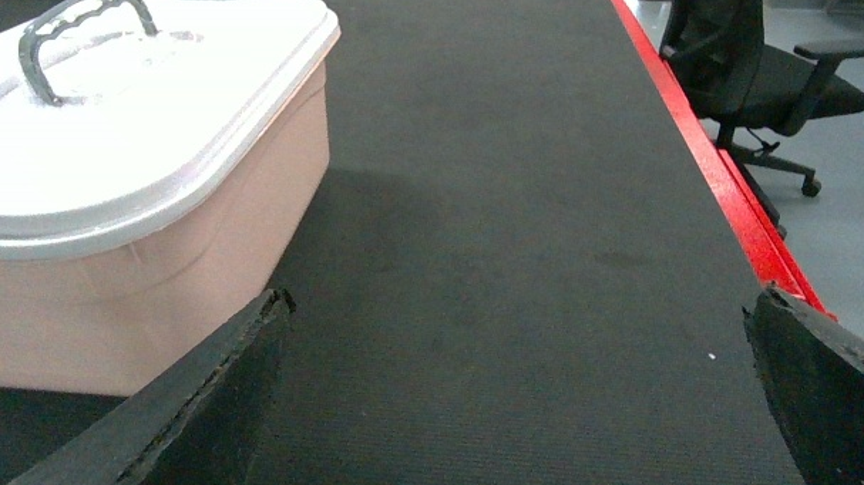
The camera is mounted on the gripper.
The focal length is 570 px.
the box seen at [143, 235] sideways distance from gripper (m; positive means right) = -0.148
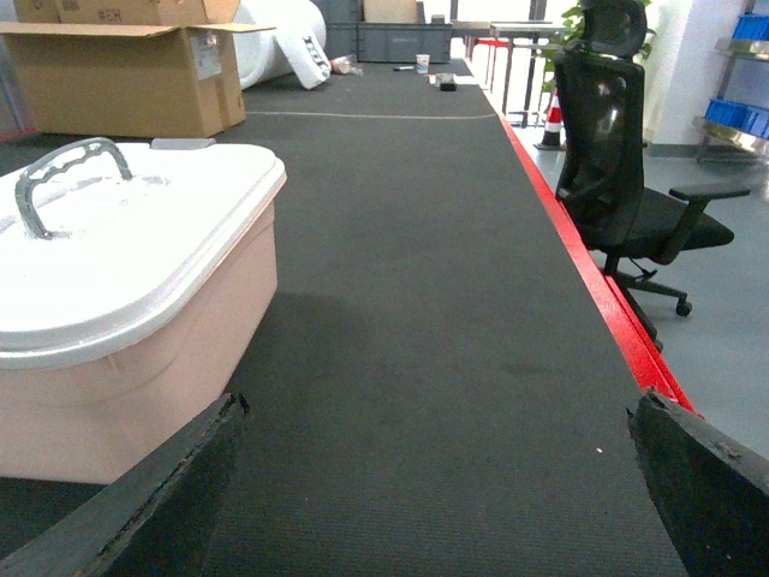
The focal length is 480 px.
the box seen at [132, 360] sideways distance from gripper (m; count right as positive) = -0.153
